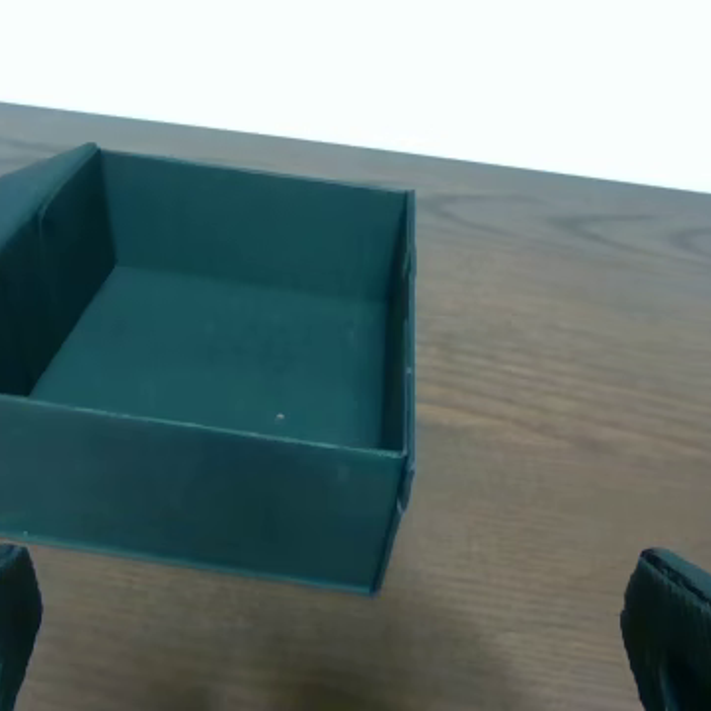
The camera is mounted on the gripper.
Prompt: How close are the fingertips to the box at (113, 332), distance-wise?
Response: 290 millimeters

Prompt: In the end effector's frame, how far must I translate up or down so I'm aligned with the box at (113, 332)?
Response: 73 millimeters down

